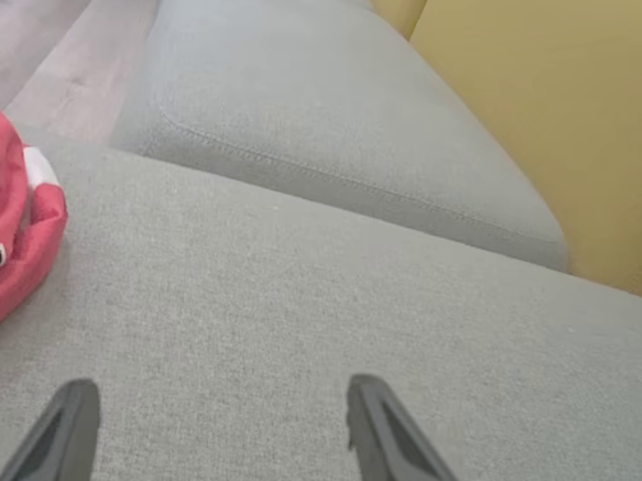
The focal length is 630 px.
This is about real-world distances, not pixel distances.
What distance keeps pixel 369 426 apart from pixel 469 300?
0.37 m

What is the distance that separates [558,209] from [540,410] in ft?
1.99

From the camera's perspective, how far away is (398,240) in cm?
51.6

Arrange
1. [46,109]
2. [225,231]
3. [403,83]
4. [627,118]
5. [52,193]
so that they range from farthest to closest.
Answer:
[46,109] → [403,83] → [627,118] → [225,231] → [52,193]

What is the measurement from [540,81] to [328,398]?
910 mm

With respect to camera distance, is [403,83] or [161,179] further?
[403,83]

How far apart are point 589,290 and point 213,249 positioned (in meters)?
0.35

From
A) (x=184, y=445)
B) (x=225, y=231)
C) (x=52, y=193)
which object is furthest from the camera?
(x=225, y=231)

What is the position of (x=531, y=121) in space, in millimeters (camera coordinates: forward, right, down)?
(1060, 318, -177)

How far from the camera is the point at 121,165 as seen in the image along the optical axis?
0.45 meters

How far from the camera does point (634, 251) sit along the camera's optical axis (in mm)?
796

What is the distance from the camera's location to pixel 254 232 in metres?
0.42

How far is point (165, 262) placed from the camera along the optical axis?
349 mm

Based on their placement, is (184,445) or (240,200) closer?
(184,445)

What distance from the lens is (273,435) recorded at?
269mm

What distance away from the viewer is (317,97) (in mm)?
805

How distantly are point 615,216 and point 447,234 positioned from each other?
22.4cm

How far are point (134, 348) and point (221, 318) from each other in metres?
0.06

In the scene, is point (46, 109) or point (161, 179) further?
point (46, 109)

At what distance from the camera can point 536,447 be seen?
335 mm

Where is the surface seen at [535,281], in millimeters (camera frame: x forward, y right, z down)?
(537, 171, 35)

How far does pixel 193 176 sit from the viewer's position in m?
0.48

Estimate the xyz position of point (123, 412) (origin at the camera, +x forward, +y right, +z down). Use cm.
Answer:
(24.7, -8.2, 7.2)
